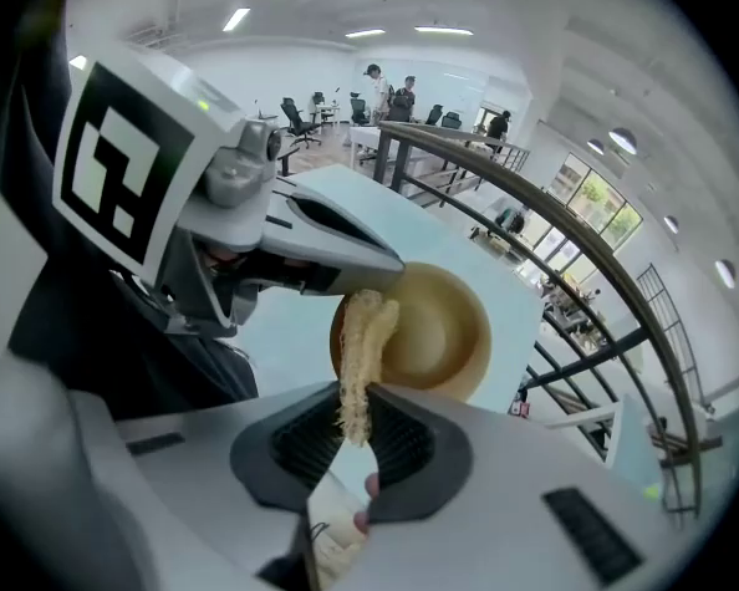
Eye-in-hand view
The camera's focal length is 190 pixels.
Query: How far into the scene is the scrubber at 360,349, counting from the camera?
Result: About 3.5 inches
Query: The spot at 202,297 and the spot at 510,330: which of them is farther from the lens?
Result: The spot at 510,330
Query: what depth is the spot at 309,147 at
Result: About 131.4 inches
Query: is the spot at 388,132 further away than 70 inches from cam
Yes or no?
Result: No
Query: From the scrubber at 360,349, how far is the spot at 462,297?
Result: About 3.6 inches
Query: dist the spot at 251,290 to the spot at 202,297?
Result: About 1.9 inches
Query: Determine whether the spot at 363,178 is positioned farther from the camera than the spot at 251,290. Yes or no?
Result: Yes
Query: For the log: distance between the spot at 363,178 and the spot at 309,147?
Result: About 152.4 inches
